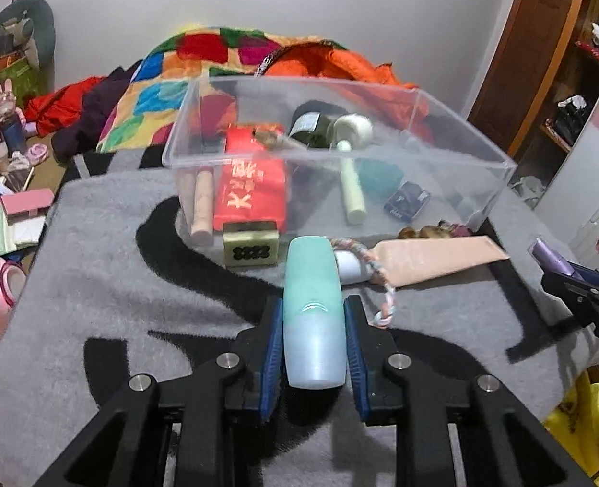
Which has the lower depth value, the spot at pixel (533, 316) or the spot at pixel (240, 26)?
The spot at pixel (533, 316)

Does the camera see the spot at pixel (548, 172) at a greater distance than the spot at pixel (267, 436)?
Yes

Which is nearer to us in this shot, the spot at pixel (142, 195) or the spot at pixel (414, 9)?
The spot at pixel (142, 195)

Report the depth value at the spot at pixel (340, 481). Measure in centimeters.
Roughly 10.2 centimeters

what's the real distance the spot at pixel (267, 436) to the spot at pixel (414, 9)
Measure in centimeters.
Roughly 217.8 centimeters

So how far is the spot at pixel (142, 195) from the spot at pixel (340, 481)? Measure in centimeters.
Roughly 23.9 centimeters

